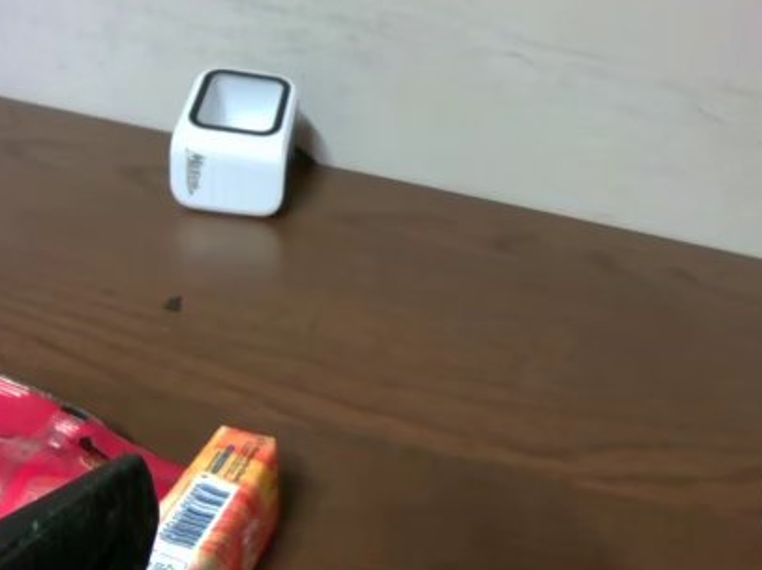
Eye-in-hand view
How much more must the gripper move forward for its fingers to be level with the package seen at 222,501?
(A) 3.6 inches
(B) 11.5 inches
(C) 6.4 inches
A
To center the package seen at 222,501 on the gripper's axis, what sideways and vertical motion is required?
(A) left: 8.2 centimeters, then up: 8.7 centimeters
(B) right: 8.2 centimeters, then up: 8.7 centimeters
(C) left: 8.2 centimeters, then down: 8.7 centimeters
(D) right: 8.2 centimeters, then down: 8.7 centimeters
C
